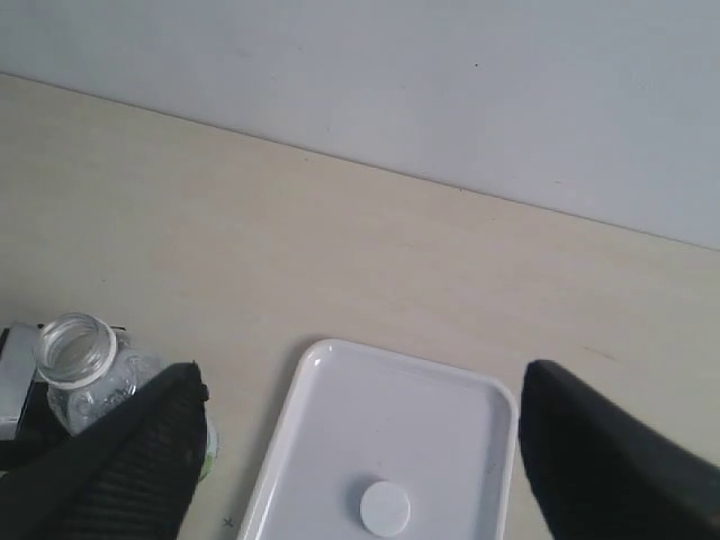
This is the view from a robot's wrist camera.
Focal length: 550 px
<question>How much should the hand move in the plane perpendicular to the gripper's axis to point right at the tray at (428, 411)? (in millimetres) Leave out the unit. Count right and up as positive.</question>
<answer>63, -230</answer>
<question>do i go right to grab the cap? Yes or no?</question>
<answer>Yes</answer>
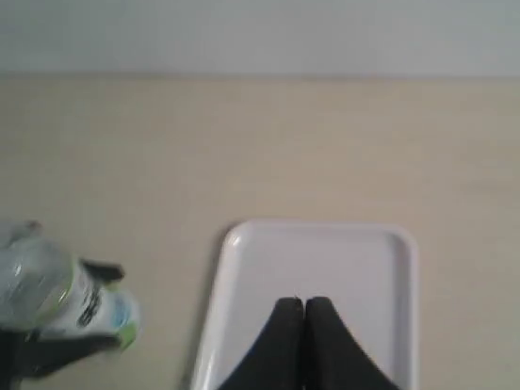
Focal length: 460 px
<question>do i go right to grab the bottle at (56, 292)? Yes or no?</question>
<answer>No</answer>
